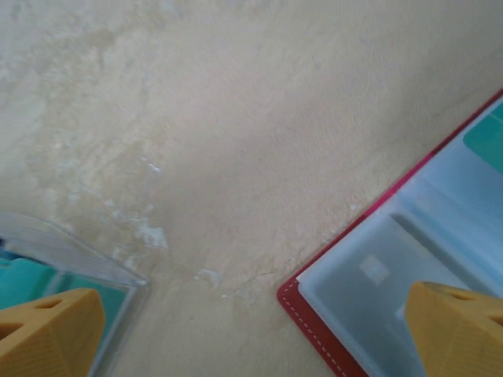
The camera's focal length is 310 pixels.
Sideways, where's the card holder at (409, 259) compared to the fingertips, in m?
0.068 m right
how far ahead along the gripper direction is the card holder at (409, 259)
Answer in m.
0.036 m
